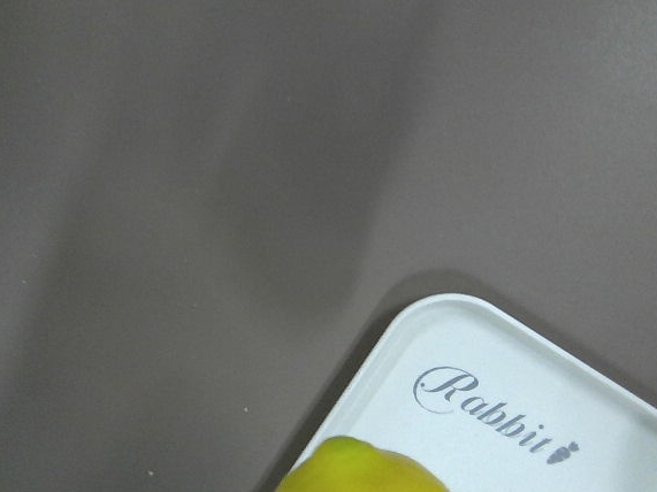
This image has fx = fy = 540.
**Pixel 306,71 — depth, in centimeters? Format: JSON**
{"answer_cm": 25.4}

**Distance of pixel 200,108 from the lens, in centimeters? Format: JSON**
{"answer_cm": 25.8}

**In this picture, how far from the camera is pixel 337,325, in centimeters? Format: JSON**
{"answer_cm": 26.7}

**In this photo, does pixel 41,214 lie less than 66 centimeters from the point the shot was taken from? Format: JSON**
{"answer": true}

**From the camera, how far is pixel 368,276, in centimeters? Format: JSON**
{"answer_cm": 26.4}

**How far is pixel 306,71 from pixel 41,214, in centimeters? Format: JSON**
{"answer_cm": 14.9}

